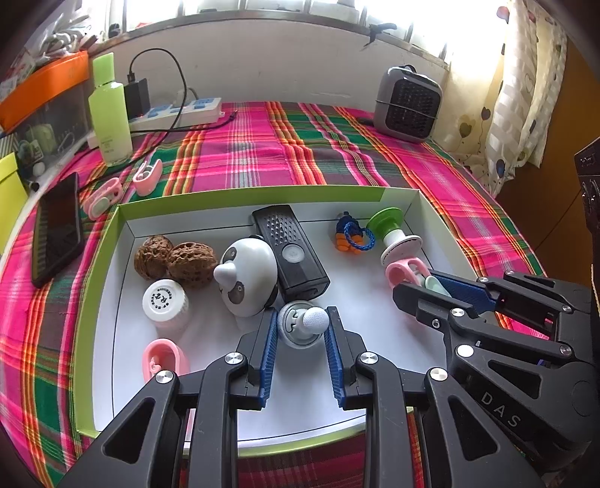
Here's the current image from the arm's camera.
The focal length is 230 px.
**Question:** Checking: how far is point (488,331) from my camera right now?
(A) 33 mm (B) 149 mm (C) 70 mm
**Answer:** (C)

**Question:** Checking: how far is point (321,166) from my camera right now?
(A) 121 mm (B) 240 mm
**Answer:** (B)

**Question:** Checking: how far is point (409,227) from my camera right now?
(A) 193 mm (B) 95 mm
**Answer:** (A)

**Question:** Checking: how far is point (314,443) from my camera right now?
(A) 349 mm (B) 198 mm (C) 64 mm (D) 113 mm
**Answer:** (C)

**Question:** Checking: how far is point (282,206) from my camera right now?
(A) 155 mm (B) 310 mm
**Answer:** (A)

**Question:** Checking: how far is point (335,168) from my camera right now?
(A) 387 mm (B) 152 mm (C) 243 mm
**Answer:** (C)

